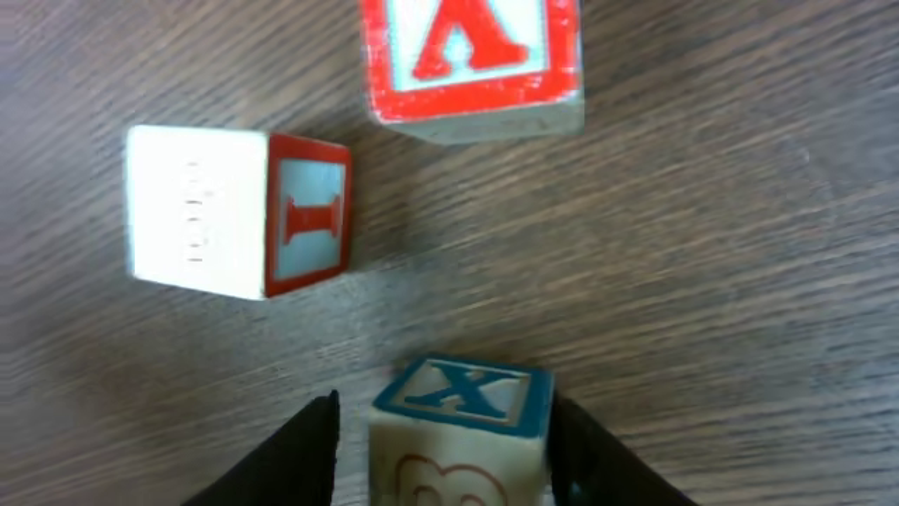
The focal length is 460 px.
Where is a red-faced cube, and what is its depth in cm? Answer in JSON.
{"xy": [472, 58], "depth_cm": 6.4}
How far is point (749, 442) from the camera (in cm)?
8.7
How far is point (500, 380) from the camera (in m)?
0.09
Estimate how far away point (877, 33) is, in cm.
7.4
